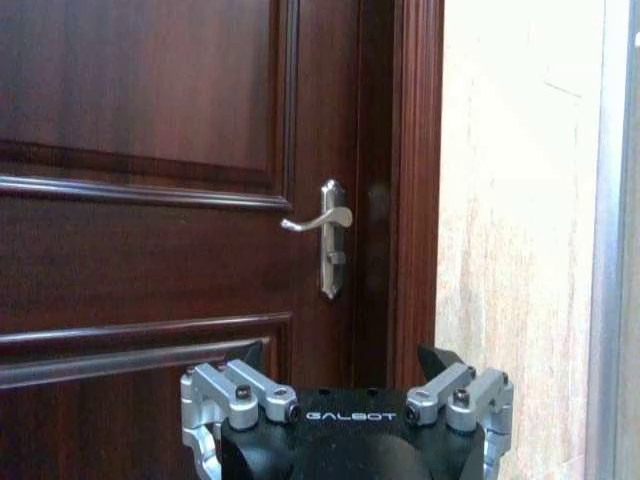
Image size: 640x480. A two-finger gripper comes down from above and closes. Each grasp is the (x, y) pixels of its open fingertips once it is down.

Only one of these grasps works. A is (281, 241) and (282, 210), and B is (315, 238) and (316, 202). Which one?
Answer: B

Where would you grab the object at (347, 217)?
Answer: [[310, 207], [311, 236]]

